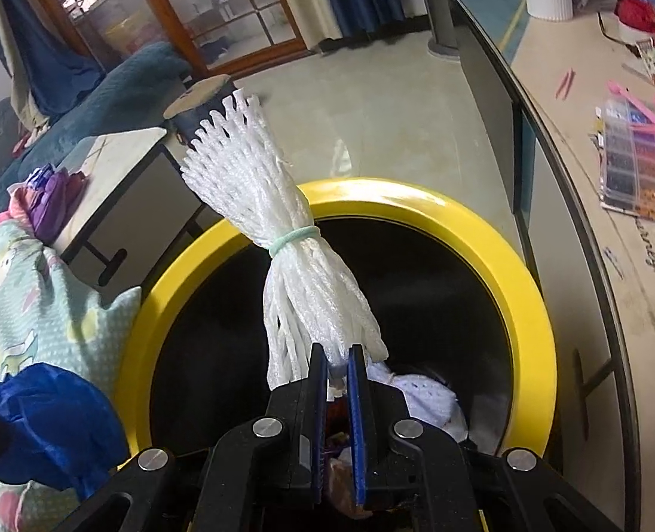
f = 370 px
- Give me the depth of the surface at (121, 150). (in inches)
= 31.5
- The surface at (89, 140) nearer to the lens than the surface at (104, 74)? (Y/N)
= Y
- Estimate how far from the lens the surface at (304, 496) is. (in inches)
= 2.5
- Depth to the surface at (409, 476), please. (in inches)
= 2.6
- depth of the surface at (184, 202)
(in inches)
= 35.6
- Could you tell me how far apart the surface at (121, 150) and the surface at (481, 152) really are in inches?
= 38.9
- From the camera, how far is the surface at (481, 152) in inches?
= 37.9
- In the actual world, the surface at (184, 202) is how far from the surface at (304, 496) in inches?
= 37.1
